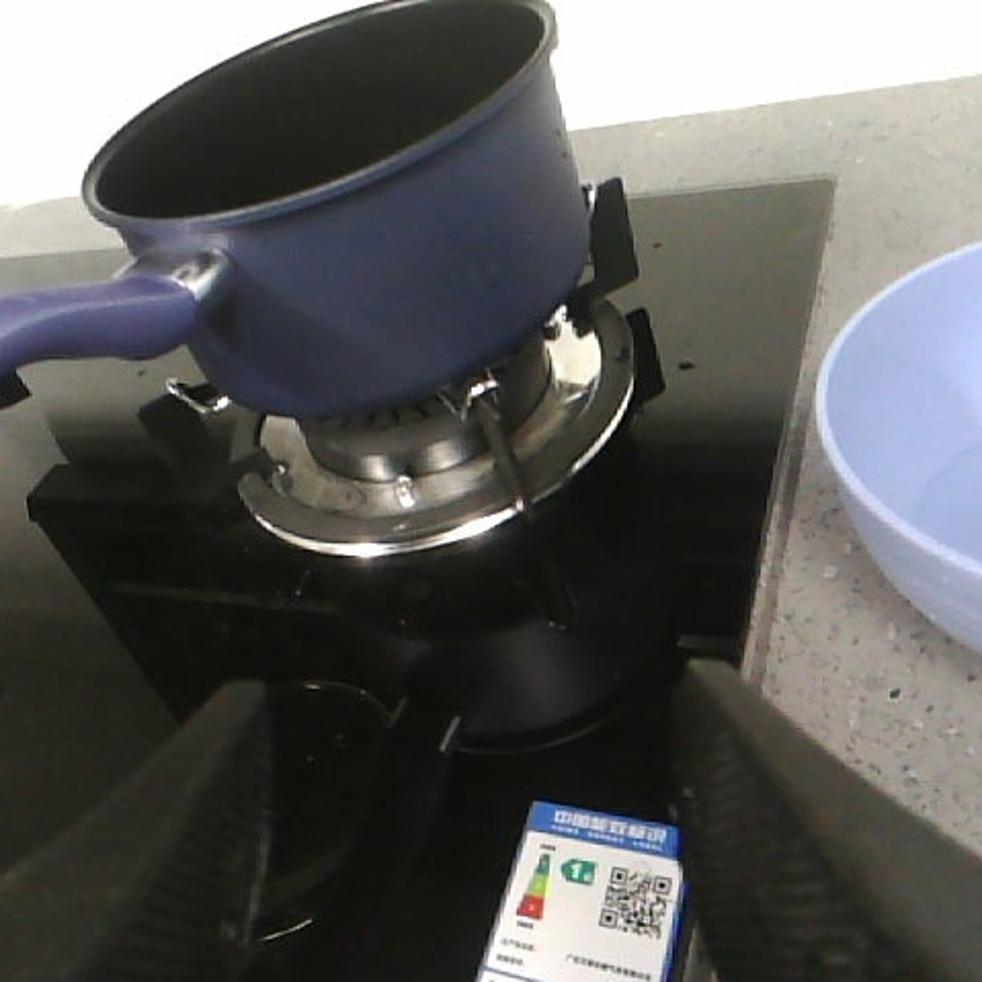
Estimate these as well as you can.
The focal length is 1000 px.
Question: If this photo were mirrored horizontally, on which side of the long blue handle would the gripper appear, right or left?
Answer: left

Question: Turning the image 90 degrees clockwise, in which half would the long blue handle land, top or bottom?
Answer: top

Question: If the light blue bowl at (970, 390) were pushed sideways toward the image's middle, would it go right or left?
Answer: left

